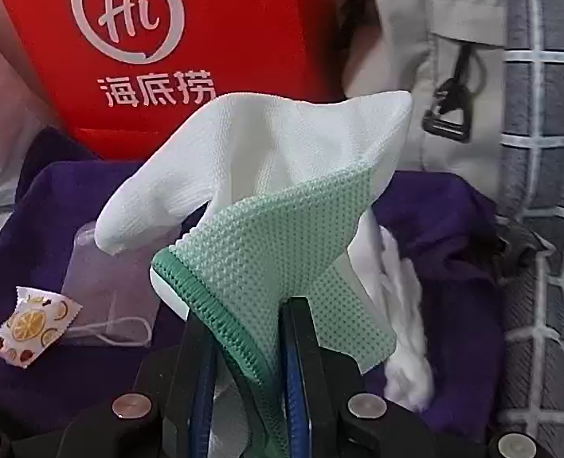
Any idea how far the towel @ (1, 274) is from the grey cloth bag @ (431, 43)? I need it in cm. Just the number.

34.2

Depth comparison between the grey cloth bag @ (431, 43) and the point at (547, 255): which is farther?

grey cloth bag @ (431, 43)

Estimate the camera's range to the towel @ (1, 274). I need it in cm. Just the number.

32.4

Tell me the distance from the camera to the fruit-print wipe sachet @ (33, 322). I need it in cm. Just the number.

30.1

